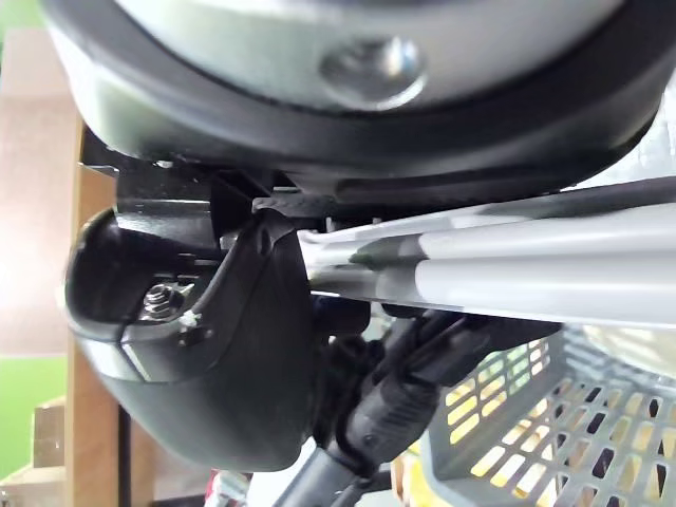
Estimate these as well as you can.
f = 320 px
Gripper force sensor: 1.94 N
[request] Between the spot at pixel (547,325) and the spot at pixel (584,423), which is at greater depth?
[reply] the spot at pixel (584,423)
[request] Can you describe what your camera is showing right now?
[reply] A close-up of black and silver mechanical parts with a pale rod running off to the right, and a grey slotted plastic basket with yellow showing through it at the lower right.
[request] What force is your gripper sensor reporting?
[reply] My gripper force sensor reads 1.94 N.
[request] Give an estimate of the distance between the spot at pixel (637,385) and the spot at pixel (466,475). A rough figure will do.
[reply] 17cm
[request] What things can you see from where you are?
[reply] I can see black and silver mechanical parts, a whitish rod, a grey slotted basket, a metal nut, a wooden edge and a patch of green.
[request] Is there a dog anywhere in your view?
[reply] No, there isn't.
